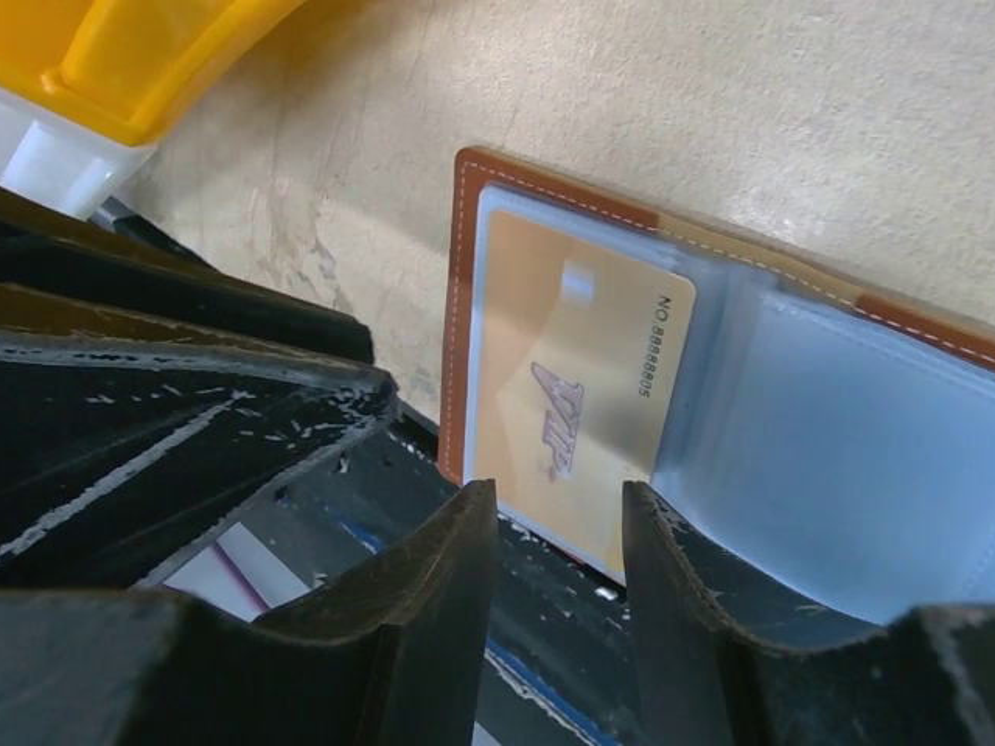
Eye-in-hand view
Counting only the direction the gripper points, the tan credit card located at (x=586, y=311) is ahead of the jaw tips by three centimetres.
Relative to the gripper, the wallet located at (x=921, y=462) is on the right.
